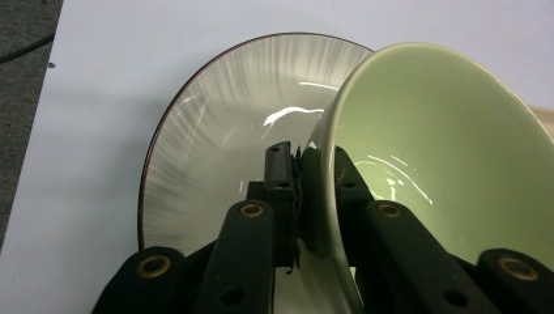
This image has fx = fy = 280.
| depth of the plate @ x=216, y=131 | 5.1 inches |
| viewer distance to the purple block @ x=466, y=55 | Not in the image |
